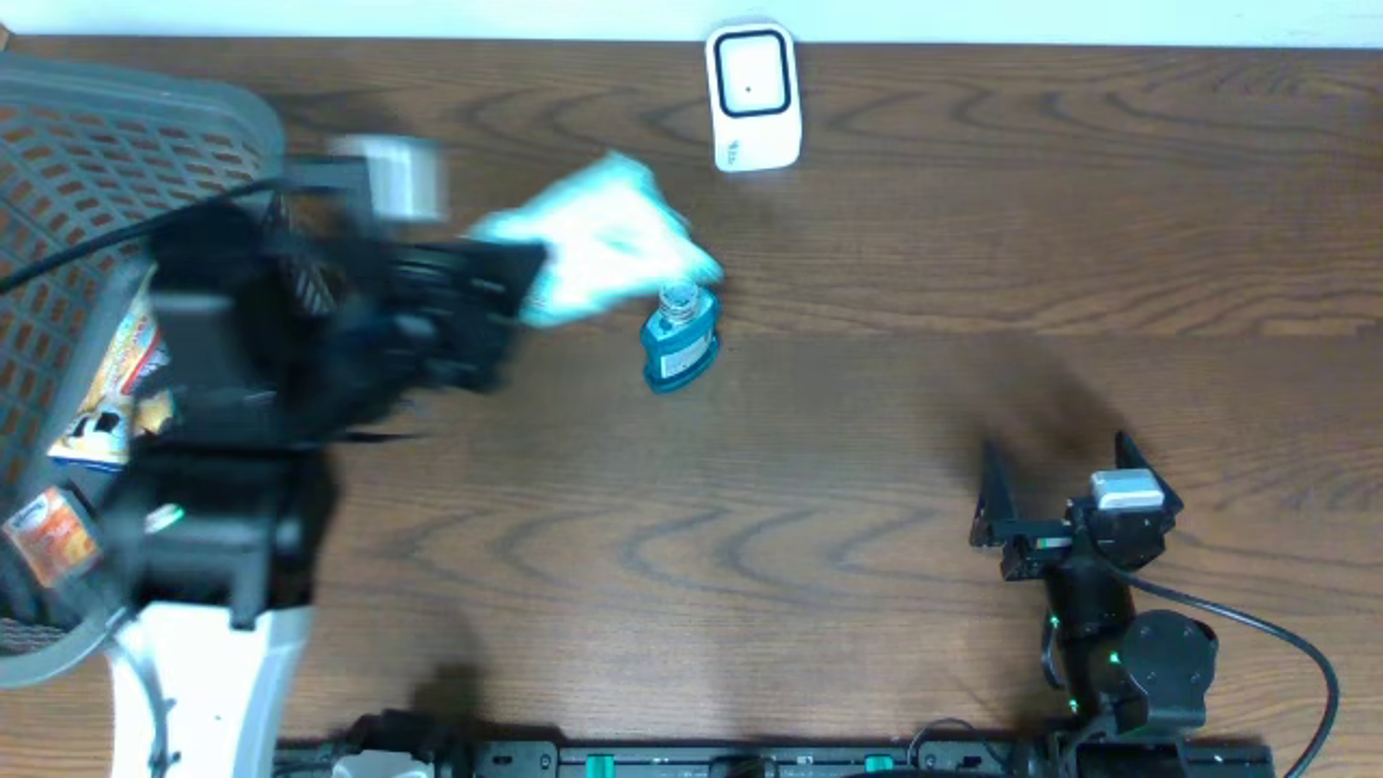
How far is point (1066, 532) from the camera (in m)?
0.697
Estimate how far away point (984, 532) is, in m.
0.715
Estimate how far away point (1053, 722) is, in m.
0.715
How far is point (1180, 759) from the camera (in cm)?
64.2
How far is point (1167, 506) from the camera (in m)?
0.701
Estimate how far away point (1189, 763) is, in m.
0.644
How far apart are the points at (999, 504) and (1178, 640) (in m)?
0.152
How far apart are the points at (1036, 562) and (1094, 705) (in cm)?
10.1
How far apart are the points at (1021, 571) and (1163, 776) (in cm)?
16.0
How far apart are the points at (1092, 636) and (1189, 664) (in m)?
0.094
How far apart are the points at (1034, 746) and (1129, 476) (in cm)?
21.5
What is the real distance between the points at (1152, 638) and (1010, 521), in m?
0.129
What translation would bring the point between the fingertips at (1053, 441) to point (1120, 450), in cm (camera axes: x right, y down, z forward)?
4.8, 0.6, -1.0
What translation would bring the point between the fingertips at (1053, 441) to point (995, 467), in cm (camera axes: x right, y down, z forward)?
-5.3, 1.8, -2.4
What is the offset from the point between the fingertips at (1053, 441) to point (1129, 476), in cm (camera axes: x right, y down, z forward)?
5.6, 2.6, -0.6
